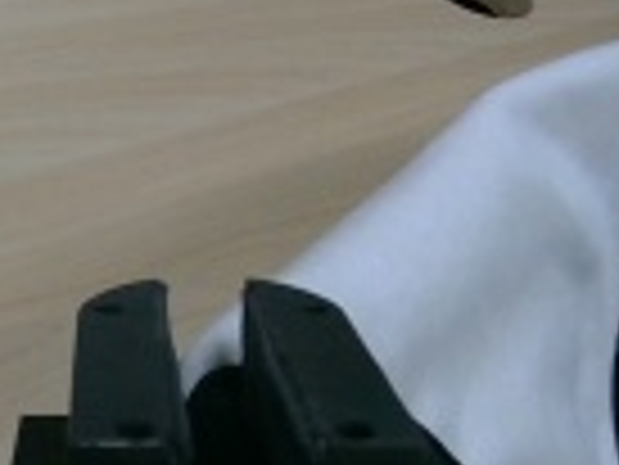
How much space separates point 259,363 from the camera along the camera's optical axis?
0.10 meters

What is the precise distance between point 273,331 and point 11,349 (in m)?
0.13

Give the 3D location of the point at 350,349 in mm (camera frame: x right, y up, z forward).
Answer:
(3, -11, 95)

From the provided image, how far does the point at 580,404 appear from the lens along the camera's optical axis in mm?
219

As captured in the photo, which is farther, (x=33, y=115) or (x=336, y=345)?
(x=33, y=115)

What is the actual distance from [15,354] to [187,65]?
0.432 feet

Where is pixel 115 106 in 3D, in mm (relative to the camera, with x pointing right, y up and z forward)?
(-57, 37, 286)

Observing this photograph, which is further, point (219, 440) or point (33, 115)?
point (33, 115)

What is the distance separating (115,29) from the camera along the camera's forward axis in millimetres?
314

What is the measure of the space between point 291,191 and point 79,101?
0.220 feet

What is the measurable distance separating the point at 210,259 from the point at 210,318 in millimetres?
20

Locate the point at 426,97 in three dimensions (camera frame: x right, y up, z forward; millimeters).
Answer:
(37, 45, 347)

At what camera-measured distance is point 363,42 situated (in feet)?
1.18

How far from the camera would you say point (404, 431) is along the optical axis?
0.08 meters

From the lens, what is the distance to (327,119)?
0.32 meters

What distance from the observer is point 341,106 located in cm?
32.5

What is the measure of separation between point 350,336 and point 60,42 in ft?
0.75

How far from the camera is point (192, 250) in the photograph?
25.5 centimetres

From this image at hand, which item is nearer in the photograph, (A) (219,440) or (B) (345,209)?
(A) (219,440)

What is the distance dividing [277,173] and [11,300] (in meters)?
0.10

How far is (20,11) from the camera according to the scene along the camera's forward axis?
11.97 inches
